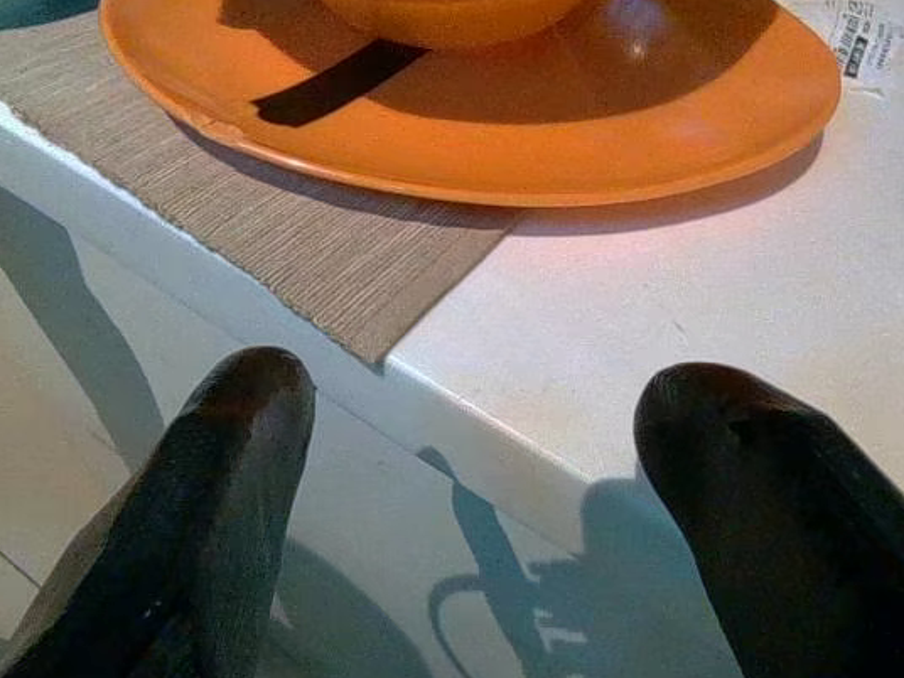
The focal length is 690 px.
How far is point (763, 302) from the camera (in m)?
0.177
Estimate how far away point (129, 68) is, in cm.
18.5
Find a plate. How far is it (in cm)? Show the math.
Location: (567, 117)
Opposite edges: (121, 65), (839, 76)
Apparent size = √((839 − 121)² + (76 − 65)²) = 718 px
Actual size ≈ 21.0 cm
Depth = focal length × actual size / apparent size = 690 × 21.0 / 718 = 20.2 cm
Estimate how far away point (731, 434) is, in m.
0.080
